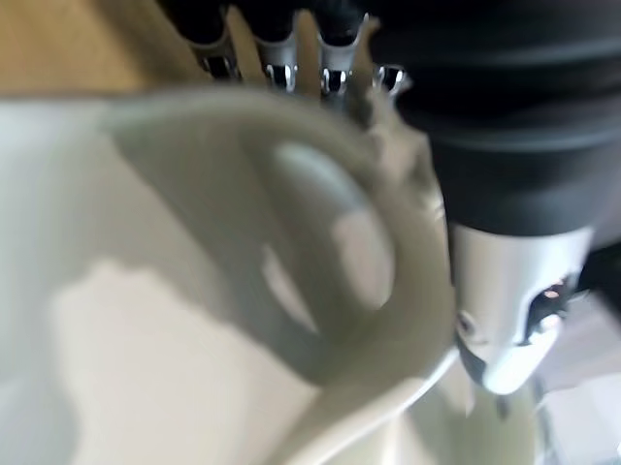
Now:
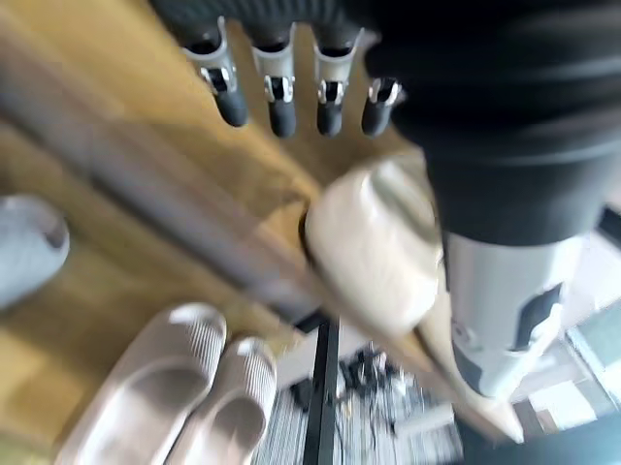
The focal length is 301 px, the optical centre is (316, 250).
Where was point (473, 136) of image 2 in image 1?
on the gripper
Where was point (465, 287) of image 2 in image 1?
on the gripper
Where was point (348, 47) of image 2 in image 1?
on the gripper
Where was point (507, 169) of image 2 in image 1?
on the gripper
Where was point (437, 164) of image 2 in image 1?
on the gripper
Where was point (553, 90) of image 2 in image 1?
on the gripper
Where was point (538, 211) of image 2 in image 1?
on the gripper
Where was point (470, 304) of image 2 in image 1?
on the gripper
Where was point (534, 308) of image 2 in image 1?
on the gripper
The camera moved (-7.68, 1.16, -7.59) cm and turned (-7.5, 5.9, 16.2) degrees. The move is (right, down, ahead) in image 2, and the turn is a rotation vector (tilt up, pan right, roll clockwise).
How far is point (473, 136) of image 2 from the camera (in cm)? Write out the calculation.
Match in image 1: it moves with the camera, so can't triangulate
Estimated depth: about 6.1 cm
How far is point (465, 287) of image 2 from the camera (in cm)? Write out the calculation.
Match in image 1: it moves with the camera, so can't triangulate
Estimated depth: about 10.1 cm
